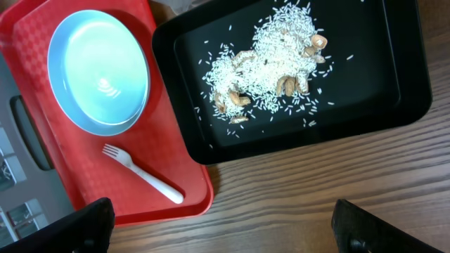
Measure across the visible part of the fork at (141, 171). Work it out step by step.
Actual size ≈ 16.5 cm
Edges: (104, 145), (183, 200)
Size in the image = sqrt((183 - 104)^2 + (200 - 145)^2) = 96 px
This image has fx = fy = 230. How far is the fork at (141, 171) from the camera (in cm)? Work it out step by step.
Distance from the camera = focal length * actual size / size in the image = 230 * 16.5 / 96 = 39.5 cm
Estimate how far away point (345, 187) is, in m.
0.298
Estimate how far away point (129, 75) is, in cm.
34.3
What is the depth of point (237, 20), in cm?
28.3
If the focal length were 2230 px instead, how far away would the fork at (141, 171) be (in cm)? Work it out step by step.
Distance from the camera = focal length * actual size / size in the image = 2230 * 16.5 / 96 = 383.3 cm
